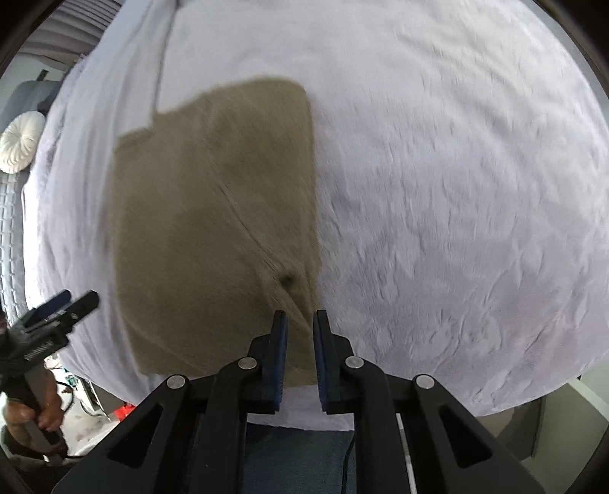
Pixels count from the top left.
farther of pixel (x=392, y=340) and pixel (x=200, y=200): Pixel (x=200, y=200)
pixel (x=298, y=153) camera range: 7 in
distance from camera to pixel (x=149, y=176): 8 in
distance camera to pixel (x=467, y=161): 5 in
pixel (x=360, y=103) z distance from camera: 6 in
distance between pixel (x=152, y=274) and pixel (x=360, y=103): 10 in
